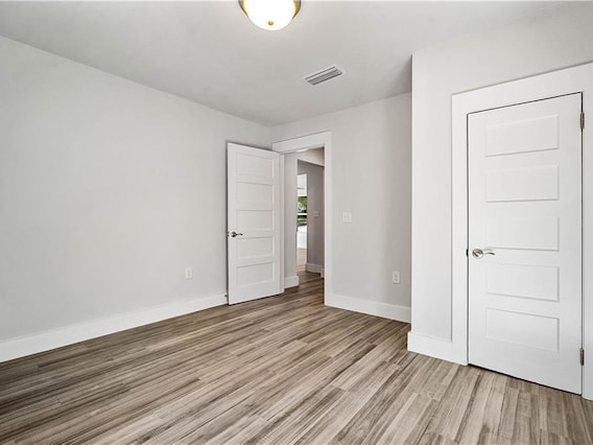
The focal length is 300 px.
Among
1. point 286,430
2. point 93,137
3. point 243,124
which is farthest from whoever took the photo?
point 243,124

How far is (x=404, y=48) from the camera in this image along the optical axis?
2.55m

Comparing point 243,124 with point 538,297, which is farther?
point 243,124

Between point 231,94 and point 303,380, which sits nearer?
point 303,380

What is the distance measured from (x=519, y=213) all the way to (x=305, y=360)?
195 centimetres

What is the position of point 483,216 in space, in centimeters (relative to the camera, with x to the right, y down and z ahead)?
(144, -4, 229)

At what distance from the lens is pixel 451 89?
8.06ft

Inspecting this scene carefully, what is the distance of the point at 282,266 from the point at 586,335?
355 cm

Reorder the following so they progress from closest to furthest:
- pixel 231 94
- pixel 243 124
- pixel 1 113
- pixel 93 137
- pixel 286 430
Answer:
pixel 286 430 → pixel 1 113 → pixel 93 137 → pixel 231 94 → pixel 243 124

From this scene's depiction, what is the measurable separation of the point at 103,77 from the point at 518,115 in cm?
366

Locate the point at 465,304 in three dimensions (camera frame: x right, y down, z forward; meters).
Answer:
(1.34, 0.65, 2.37)

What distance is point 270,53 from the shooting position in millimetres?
2653

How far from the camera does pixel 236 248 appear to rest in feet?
13.6

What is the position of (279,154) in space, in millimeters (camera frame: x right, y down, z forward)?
(-263, -1061, 4689)

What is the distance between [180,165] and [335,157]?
77.7 inches

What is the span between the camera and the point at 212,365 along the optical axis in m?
2.38

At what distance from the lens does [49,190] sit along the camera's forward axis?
8.81 ft

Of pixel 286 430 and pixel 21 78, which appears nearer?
pixel 286 430

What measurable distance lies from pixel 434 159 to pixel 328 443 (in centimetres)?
220

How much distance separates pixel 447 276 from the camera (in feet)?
8.13

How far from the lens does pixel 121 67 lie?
2.91 metres

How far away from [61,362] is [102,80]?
2.57m

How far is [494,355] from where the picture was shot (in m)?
2.23
